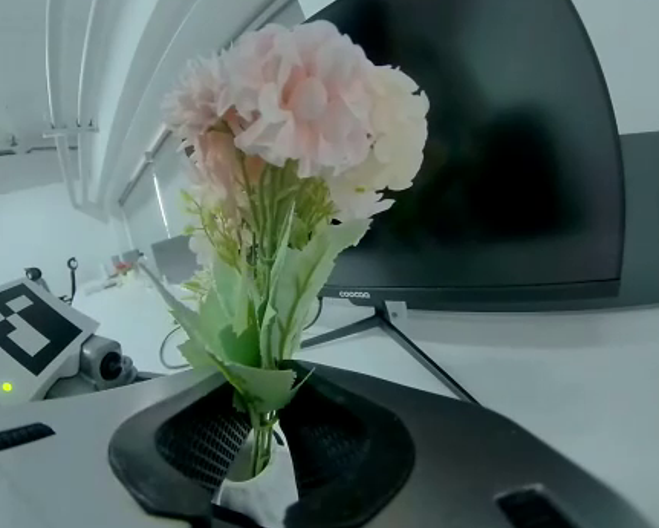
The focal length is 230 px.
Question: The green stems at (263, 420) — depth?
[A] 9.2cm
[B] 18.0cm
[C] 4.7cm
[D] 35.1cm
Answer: [A]

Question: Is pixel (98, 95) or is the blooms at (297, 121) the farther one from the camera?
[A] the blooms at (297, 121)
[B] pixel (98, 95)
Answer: [B]

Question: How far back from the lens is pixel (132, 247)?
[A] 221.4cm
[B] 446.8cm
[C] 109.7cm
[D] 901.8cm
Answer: [A]

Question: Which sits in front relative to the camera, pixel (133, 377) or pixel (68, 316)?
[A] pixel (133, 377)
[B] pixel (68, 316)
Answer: [B]

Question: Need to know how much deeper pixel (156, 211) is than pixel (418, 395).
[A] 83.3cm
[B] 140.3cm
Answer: [B]

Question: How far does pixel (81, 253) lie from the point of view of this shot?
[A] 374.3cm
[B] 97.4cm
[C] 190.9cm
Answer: [C]

